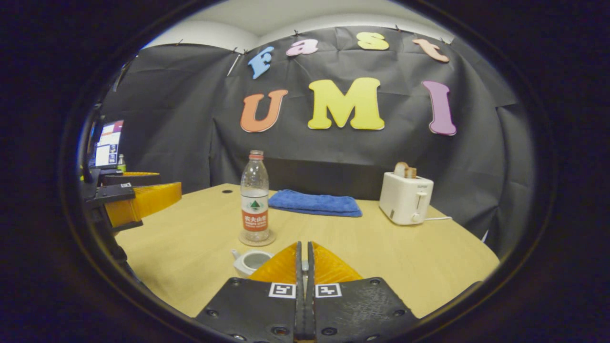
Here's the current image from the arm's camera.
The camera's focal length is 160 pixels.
Looking at the toaster at (x=405, y=197) and the blue towel at (x=312, y=203), the one further back is the blue towel.
The camera is separated from the surface at (x=216, y=176) by 0.95 metres.
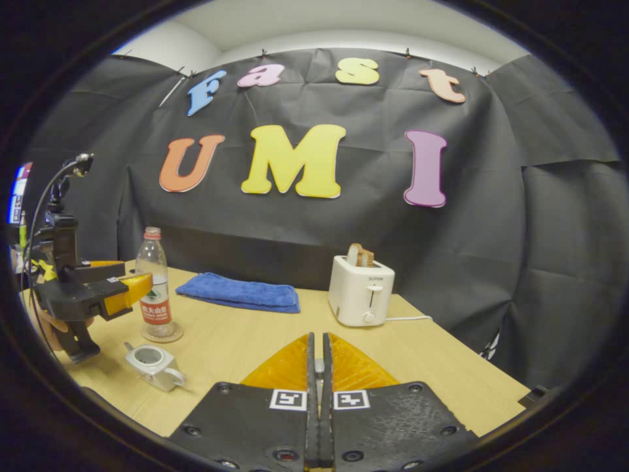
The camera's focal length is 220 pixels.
Looking at the desk at (x=240, y=341) and the teapot at (x=154, y=365), the one further back is the desk.
The camera is separated from the surface at (x=329, y=151) by 0.68 metres.
